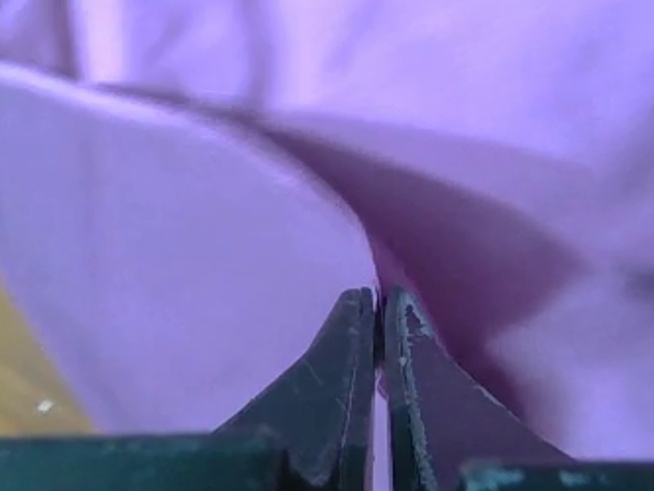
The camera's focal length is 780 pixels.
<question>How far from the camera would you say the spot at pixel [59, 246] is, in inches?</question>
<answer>The spot at pixel [59, 246] lies at roughly 11.8 in from the camera.</answer>
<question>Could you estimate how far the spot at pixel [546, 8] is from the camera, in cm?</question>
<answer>In this image, the depth of the spot at pixel [546, 8] is roughly 14.7 cm.</answer>
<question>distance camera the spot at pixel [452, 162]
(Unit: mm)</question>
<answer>The distance from the camera to the spot at pixel [452, 162] is 176 mm.</answer>
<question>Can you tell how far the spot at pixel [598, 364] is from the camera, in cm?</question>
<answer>The camera sees the spot at pixel [598, 364] at a depth of 17.5 cm.</answer>
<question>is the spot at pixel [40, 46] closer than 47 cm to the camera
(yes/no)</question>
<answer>Yes.</answer>
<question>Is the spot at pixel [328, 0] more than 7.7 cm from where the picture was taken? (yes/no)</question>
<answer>Yes.</answer>
